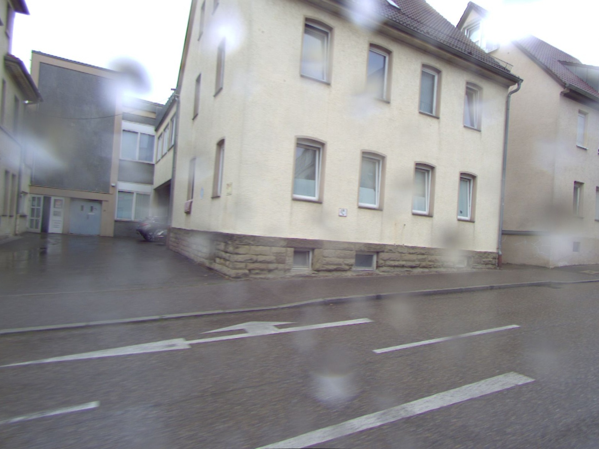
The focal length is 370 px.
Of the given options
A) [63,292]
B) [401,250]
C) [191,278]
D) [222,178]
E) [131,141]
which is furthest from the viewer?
[131,141]

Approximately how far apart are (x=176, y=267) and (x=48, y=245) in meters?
16.4

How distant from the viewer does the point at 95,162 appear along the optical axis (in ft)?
76.3

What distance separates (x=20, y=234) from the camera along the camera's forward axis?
17839 millimetres

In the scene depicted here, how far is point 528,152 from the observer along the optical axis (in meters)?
16.0

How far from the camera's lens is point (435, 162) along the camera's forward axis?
1190 centimetres

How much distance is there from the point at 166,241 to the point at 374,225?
10455 millimetres

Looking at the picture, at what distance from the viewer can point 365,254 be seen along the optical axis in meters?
11.0

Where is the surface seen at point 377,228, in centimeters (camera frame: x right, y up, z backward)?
(230, -11, -1086)

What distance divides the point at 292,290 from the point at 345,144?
4115 mm

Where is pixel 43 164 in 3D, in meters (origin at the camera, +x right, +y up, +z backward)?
(-14.99, 3.38, -22.06)

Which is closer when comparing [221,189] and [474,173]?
[221,189]

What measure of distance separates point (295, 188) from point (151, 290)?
14.1ft

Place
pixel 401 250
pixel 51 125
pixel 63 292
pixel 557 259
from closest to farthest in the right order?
pixel 63 292
pixel 401 250
pixel 557 259
pixel 51 125

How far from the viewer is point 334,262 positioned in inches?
400

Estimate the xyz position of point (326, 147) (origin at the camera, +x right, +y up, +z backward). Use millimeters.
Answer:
(733, 2015, -9980)

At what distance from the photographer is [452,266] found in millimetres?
12436

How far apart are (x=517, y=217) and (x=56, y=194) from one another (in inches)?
986

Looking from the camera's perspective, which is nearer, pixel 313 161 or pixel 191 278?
pixel 191 278

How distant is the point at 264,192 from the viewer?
30.1 feet

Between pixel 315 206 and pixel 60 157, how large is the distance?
1958 cm

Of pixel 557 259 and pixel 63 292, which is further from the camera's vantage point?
pixel 557 259

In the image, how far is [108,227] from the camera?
77.6ft
